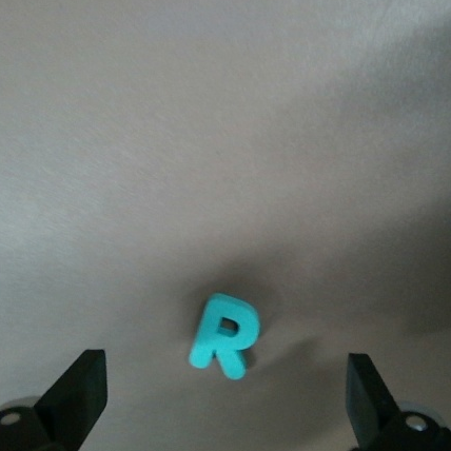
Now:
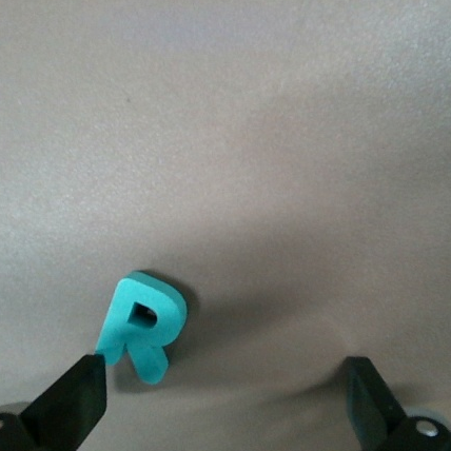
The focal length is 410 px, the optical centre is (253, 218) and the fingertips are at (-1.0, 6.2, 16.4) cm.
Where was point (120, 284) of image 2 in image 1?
[209, 303]
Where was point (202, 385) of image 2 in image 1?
[273, 376]
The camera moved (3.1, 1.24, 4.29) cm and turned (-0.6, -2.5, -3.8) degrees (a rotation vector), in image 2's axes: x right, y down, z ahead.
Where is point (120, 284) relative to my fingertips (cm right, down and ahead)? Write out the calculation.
In image 1: (209, 303)
Lens distortion: small
Without the rotation = (209, 303) rotated by (0.6, 2.5, 3.8) degrees = (222, 296)
Shift in x = 222 - 120 = 102 px
Pixels from centre = 222 - 253 = -31 px
Depth = (focal length · move right - pixels from centre · move ahead) / shift = (410 · 3.1 - (-31) · 4.29) / 102 = (1271 - (-132.99)) / 102 = 1403.99 / 102 = 13.8 cm
Right of the camera = (x - centre x) · depth / focal length = (120 - 253) · 13.8 / 410 = -4.5 cm
Down from the camera = (y - centre y) · depth / focal length = (284 - 218) · 13.8 / 410 = 2.2 cm
Offset = (right, down, depth) - fingertips = (-4.5, 2.2, 13.8) - (-1.0, 6.2, 16.4) = (-3.5, -4.0, -2.6) cm
Would the fingertips close on that exact spot? no
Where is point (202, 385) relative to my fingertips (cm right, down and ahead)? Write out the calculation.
In image 1: (273, 376)
Lens distortion: small
Without the rotation = (273, 376) rotated by (0.6, 2.5, 3.8) degrees = (280, 373)
Shift in x = 280 - 202 = 78 px
Pixels from centre = 280 - 253 = 27 px
Depth = (focal length · move right - pixels from centre · move ahead) / shift = (410 · 3.1 - 27 · 4.29) / 78 = (1271 - 115.83) / 78 = 1155.17 / 78 = 14.8 cm
Right of the camera = (x - centre x) · depth / focal length = (202 - 253) · 14.8 / 410 = -1.8 cm
Down from the camera = (y - centre y) · depth / focal length = (385 - 218) · 14.8 / 410 = 6.0 cm
Offset = (right, down, depth) - fingertips = (-1.8, 6.0, 14.8) - (-1.0, 6.2, 16.4) = (-0.8, -0.2, -1.6) cm
Would the fingertips close on that exact spot? yes
